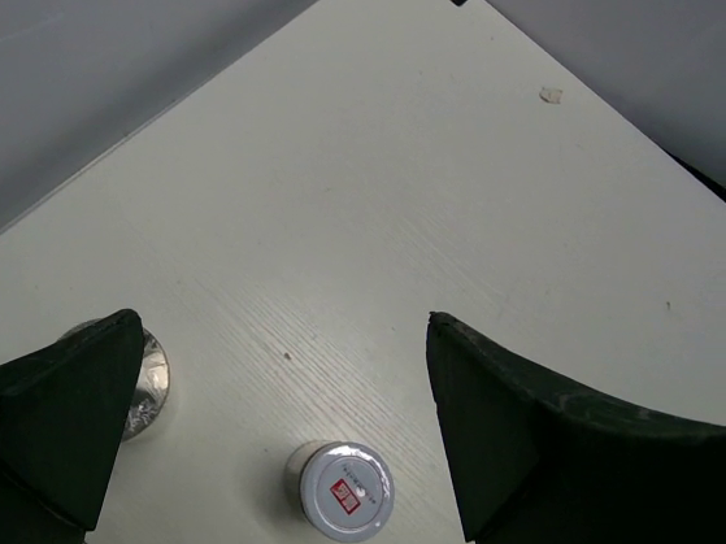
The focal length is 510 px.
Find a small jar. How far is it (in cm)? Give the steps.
Pixel: (340, 483)
Endpoints: (340, 442), (340, 540)
Size in the image = 540 - 442 = 98 px
Physical size ~ 6.0 cm
Distance = focal length * physical size / size in the image = 510 * 6.0 / 98 = 31.2 cm
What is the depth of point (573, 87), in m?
0.605
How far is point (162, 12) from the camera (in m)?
0.450
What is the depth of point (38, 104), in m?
0.412
